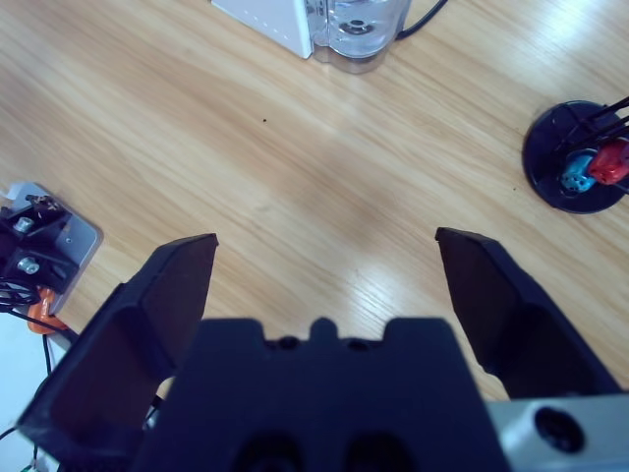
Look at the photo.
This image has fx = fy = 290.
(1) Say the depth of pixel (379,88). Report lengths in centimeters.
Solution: Around 29.7 cm.
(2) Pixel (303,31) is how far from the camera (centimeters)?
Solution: Around 26.2 cm.
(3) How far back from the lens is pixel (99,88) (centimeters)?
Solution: Around 31.5 cm.
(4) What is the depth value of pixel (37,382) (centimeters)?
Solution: Around 32.2 cm.
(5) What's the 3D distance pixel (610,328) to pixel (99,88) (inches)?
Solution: Around 23.2 in.
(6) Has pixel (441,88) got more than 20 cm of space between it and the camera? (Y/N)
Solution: Y.
